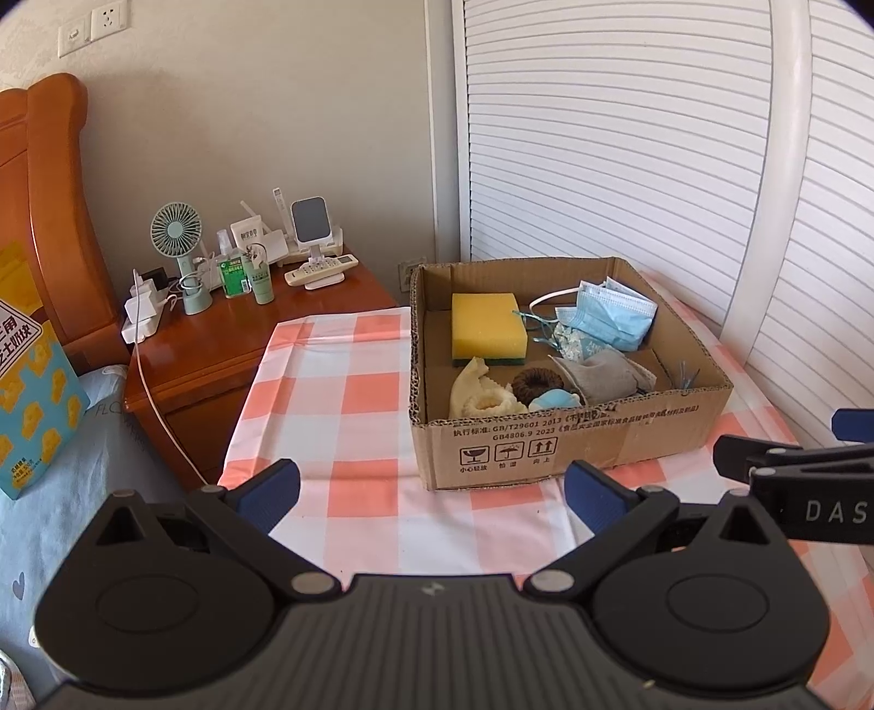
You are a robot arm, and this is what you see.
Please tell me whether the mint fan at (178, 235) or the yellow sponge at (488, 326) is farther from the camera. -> The mint fan
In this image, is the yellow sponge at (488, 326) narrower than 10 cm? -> Yep
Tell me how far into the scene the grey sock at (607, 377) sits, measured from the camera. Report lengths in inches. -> Approximately 12.3 in
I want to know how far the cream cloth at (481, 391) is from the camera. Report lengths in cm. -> Approximately 32.8 cm
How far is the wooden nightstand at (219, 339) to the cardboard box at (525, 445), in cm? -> Approximately 52.3 cm
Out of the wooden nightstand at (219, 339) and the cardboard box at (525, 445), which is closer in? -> The cardboard box
